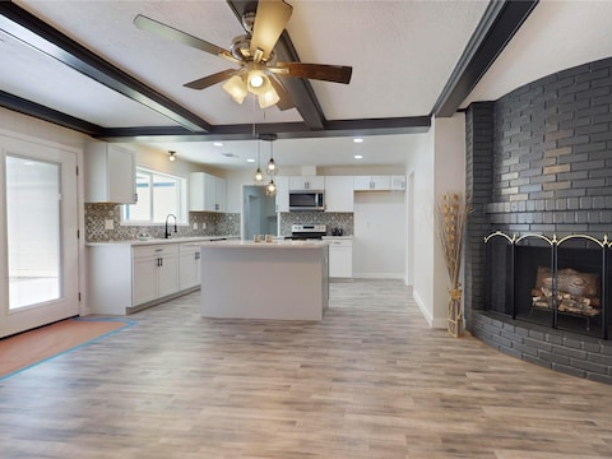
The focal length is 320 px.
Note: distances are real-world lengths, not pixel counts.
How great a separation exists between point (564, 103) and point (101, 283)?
5549 millimetres

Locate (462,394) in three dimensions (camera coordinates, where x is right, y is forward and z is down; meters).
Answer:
(1.10, 2.11, 1.16)

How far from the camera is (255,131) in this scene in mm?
4184

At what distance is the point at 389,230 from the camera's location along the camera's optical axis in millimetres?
6599

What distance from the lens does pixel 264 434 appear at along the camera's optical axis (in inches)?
73.6

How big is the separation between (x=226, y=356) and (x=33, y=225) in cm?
281

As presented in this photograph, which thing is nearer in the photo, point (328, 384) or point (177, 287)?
point (328, 384)

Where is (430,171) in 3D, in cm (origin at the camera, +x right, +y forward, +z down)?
(151, 368, -70)

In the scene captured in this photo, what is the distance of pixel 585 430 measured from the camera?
167 centimetres

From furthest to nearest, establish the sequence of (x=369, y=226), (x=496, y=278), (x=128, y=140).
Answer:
(x=369, y=226)
(x=128, y=140)
(x=496, y=278)

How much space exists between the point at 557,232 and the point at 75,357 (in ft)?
14.3

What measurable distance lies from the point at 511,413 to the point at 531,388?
435 millimetres

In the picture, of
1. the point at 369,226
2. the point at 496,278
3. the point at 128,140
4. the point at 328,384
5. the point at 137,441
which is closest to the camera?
the point at 137,441

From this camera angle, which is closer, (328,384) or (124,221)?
(328,384)

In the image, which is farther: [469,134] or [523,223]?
[469,134]

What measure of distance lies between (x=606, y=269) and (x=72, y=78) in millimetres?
4751

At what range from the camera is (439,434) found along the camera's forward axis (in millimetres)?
1746

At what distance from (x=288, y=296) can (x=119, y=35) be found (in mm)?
2921

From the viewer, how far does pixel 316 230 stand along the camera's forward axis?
22.4 ft

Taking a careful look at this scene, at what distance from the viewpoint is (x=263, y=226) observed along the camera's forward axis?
25.4ft

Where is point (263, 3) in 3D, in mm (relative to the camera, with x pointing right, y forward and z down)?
(-182, 1462, -1017)

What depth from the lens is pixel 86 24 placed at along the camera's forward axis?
2.23 meters

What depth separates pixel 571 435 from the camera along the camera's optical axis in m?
1.64
